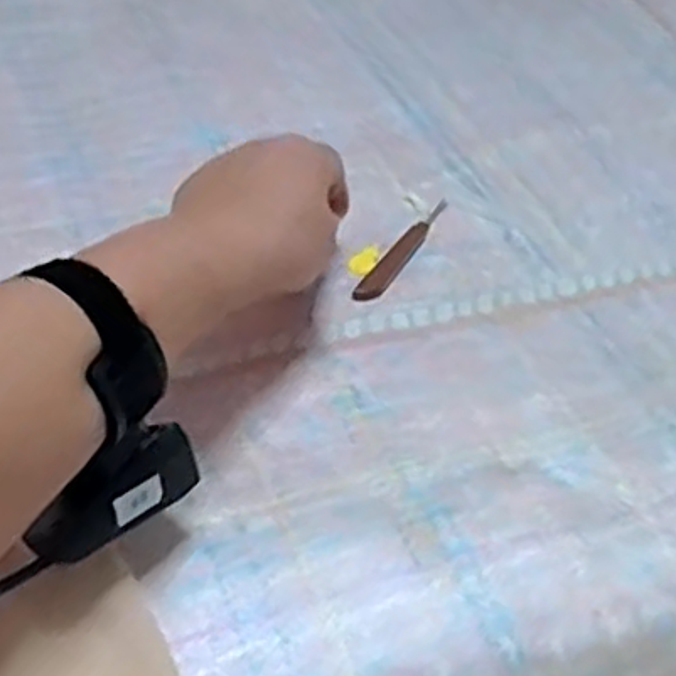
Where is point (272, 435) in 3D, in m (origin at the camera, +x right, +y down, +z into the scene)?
(-0.032, 0.047, 0.465)

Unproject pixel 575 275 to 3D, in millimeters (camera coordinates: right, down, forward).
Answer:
(137, -35, 586)

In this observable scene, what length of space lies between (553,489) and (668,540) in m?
0.06

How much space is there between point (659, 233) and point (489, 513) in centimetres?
25.7

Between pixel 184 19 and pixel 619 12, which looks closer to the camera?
pixel 184 19

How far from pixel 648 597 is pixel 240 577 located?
0.18 meters

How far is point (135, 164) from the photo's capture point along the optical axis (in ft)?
2.05

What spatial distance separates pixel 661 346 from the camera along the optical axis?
54.8cm

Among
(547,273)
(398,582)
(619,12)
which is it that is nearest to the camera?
(398,582)

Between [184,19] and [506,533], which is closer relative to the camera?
[506,533]

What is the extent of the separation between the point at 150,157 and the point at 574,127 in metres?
0.29

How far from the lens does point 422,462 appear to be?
0.47 meters

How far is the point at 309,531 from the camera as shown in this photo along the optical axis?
42.8cm

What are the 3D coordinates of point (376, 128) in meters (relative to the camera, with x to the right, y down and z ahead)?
(0.024, -0.138, 0.674)

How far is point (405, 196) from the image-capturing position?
24.36 inches

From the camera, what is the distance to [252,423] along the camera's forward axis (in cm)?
46.8

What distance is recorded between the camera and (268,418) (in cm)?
47.2

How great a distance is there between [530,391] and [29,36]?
0.46 metres

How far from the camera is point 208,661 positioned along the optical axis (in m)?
0.38

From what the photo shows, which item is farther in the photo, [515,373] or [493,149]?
[493,149]

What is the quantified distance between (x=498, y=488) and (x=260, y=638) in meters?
0.14

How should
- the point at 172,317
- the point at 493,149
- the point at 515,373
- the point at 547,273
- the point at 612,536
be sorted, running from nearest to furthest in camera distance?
the point at 172,317, the point at 612,536, the point at 515,373, the point at 547,273, the point at 493,149

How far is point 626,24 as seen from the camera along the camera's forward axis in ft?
2.72
